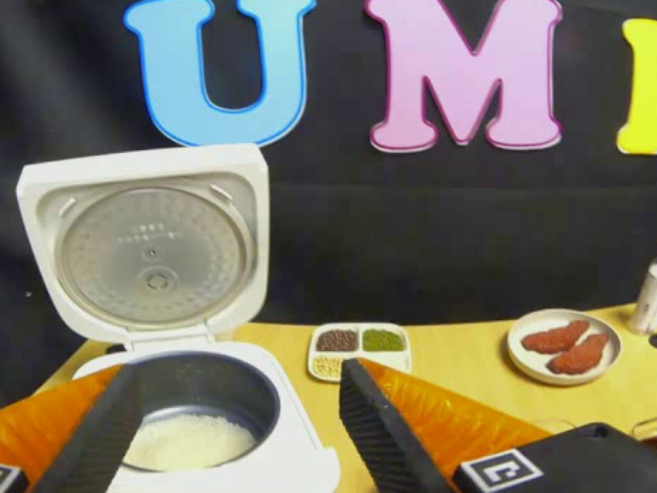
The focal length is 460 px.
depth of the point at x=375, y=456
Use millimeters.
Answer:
118mm
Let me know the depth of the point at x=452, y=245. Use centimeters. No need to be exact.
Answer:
82cm
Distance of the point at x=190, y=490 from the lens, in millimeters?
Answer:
272mm
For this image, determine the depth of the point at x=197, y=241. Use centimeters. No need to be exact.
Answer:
45cm
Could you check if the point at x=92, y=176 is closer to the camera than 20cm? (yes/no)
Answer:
no
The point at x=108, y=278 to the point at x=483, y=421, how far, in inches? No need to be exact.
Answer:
17in
